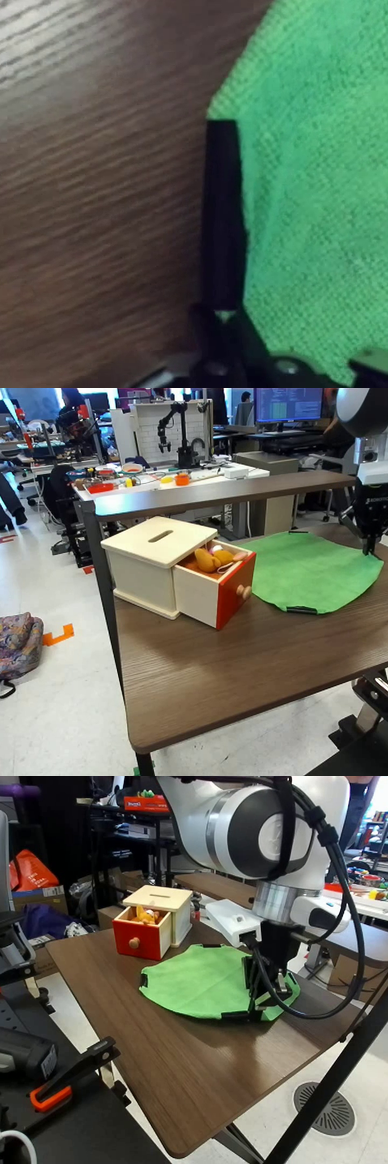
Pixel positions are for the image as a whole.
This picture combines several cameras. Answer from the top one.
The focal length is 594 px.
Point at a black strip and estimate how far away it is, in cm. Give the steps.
Pixel: (223, 215)
Edge pixels: (224, 120), (224, 311)
Size in the image = 311 - 120 = 191 px
Actual size: about 5.4 cm
Depth = focal length * actual size / size in the image = 594 * 5.4 / 191 = 16.8 cm
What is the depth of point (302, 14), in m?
0.17
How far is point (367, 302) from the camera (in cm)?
19.6
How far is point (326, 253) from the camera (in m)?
0.19
